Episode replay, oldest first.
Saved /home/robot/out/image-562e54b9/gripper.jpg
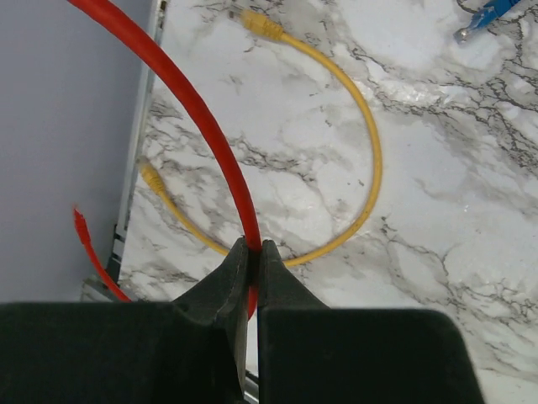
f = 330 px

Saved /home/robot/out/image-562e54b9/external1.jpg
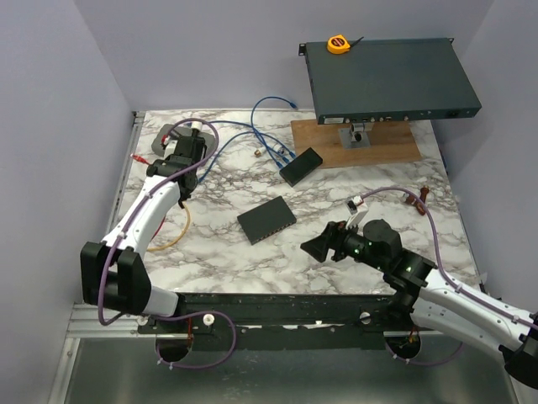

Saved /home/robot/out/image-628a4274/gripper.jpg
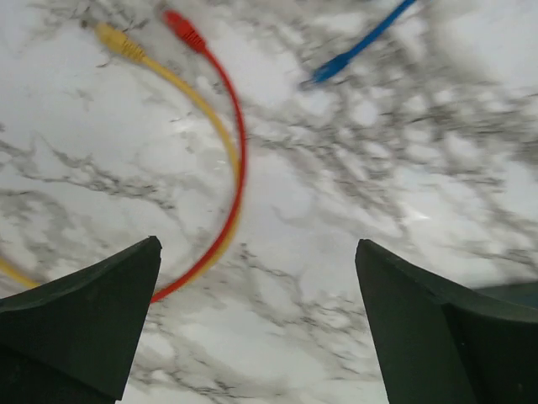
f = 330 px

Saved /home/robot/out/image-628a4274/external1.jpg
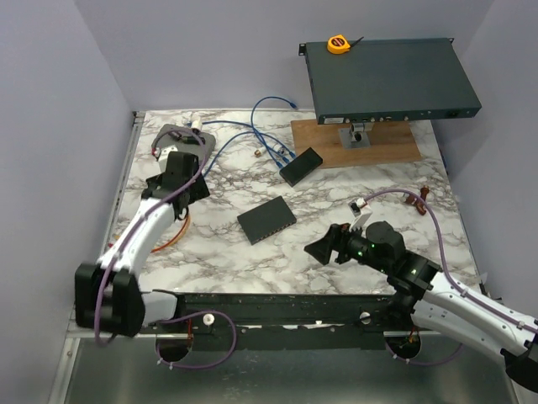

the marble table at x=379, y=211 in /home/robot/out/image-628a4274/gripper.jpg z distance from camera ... 274 mm
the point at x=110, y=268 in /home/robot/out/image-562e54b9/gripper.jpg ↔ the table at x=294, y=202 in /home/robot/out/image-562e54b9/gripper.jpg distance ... 292 mm
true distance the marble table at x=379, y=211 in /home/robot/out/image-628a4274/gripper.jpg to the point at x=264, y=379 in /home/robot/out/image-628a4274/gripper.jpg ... 173 mm
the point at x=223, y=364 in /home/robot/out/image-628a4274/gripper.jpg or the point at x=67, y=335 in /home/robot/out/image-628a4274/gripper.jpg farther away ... The point at x=223, y=364 in /home/robot/out/image-628a4274/gripper.jpg
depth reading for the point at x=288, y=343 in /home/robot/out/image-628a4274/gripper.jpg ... 279 mm
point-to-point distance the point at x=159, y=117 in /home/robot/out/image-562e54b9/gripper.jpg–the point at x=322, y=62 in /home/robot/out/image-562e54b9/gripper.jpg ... 169 mm
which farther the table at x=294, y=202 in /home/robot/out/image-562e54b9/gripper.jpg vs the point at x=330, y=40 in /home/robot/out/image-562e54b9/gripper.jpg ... The table at x=294, y=202 in /home/robot/out/image-562e54b9/gripper.jpg
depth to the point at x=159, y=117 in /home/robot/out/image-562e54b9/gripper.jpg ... 325 mm
